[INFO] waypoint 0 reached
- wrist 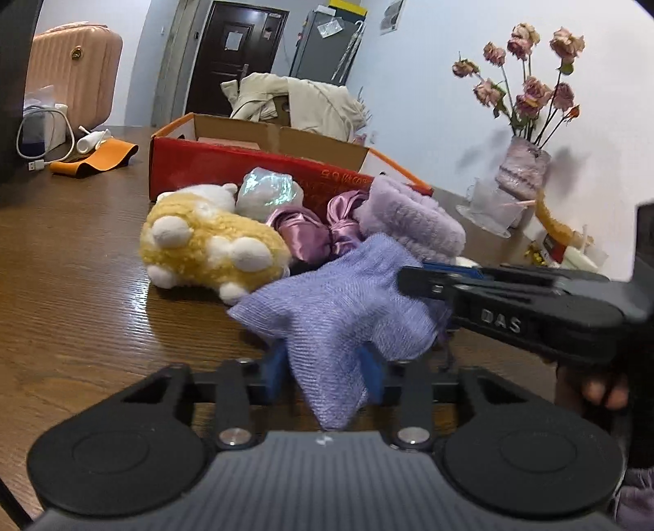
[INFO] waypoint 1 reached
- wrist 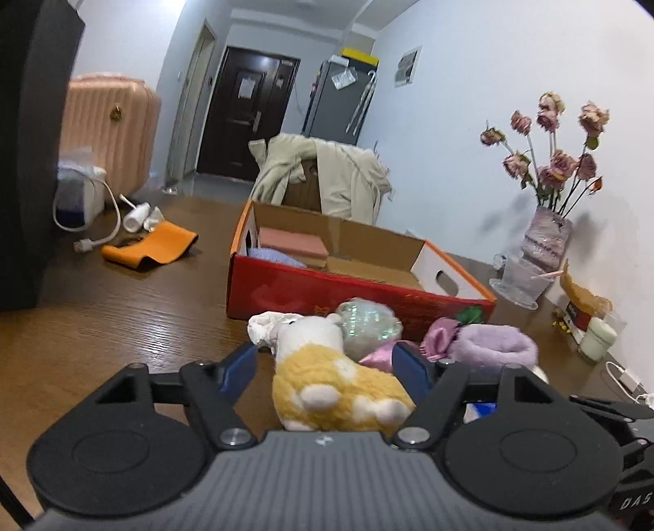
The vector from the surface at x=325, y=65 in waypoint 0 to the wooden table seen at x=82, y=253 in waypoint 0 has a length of three hundred eleven centimetres.
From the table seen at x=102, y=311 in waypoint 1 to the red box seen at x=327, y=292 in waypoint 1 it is twenty-three centimetres.
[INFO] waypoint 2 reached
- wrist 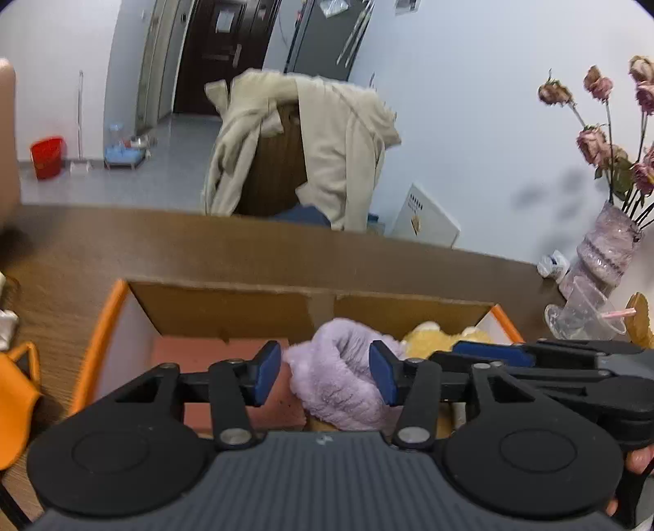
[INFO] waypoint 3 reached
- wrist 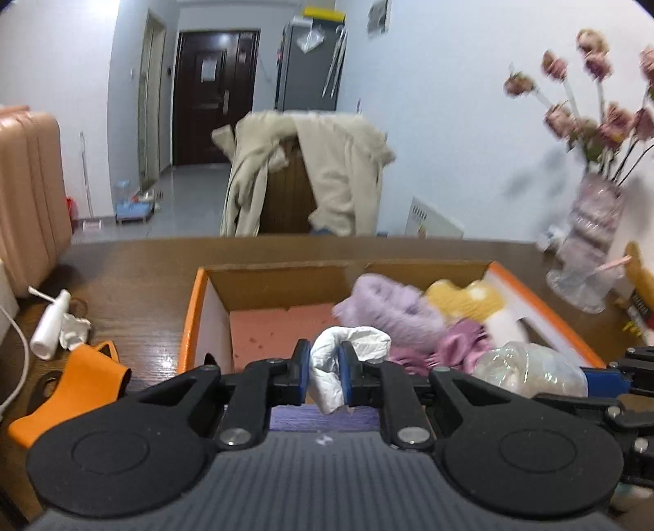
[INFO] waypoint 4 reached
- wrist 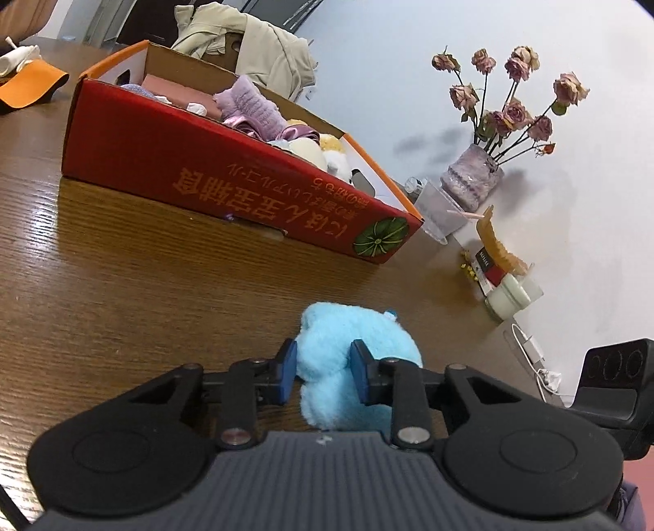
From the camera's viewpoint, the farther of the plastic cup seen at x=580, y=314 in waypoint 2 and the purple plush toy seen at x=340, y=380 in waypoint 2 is the plastic cup.
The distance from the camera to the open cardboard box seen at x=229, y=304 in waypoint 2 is twenty-one centimetres.
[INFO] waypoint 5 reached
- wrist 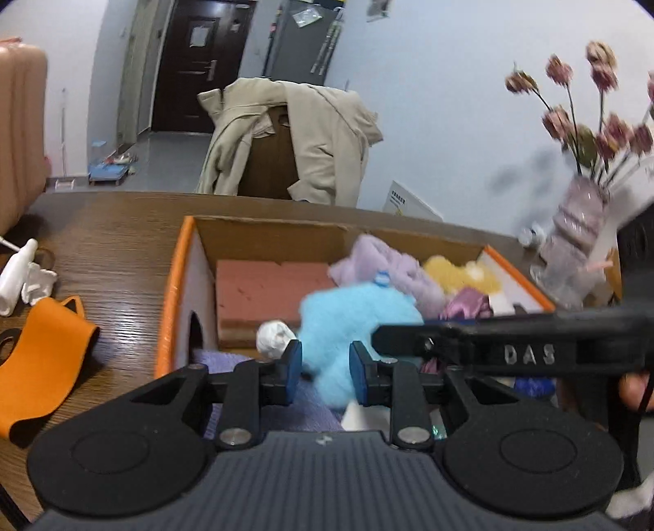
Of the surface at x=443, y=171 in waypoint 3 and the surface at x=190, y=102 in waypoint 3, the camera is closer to the surface at x=443, y=171 in waypoint 3.
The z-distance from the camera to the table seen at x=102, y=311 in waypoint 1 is twenty-four centimetres.
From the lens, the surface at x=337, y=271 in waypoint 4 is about twenty-eight centimetres away.
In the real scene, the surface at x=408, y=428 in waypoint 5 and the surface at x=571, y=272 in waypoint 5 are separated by fifty-six centimetres, point to point.
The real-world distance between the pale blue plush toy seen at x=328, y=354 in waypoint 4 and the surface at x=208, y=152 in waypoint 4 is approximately fourteen centimetres.
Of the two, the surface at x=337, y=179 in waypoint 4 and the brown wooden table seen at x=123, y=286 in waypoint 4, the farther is the surface at x=337, y=179 in waypoint 4.
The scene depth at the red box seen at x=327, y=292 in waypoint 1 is thirty centimetres.
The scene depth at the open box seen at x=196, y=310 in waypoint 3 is twenty-one centimetres.
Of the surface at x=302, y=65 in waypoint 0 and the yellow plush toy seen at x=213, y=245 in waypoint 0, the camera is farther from the surface at x=302, y=65 in waypoint 0.
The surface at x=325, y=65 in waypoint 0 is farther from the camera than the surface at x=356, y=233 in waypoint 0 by two hundred twenty-eight centimetres.
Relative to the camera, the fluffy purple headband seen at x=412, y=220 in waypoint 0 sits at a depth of twenty-three centimetres.
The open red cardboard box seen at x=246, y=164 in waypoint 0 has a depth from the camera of twenty-seven centimetres.
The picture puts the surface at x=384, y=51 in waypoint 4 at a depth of one hundred twenty-three centimetres.
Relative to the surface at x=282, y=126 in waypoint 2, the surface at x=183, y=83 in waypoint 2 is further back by two hundred fifty-two centimetres.
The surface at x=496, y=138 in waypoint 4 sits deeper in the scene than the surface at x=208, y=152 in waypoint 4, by forty-eight centimetres.
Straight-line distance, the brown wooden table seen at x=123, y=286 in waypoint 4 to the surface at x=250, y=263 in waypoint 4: nine centimetres.
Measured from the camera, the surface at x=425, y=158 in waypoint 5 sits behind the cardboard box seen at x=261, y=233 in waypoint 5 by ninety-nine centimetres.
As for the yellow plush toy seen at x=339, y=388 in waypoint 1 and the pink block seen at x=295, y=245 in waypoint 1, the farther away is the pink block.
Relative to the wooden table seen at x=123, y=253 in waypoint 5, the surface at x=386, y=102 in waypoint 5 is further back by one hundred twenty-five centimetres.
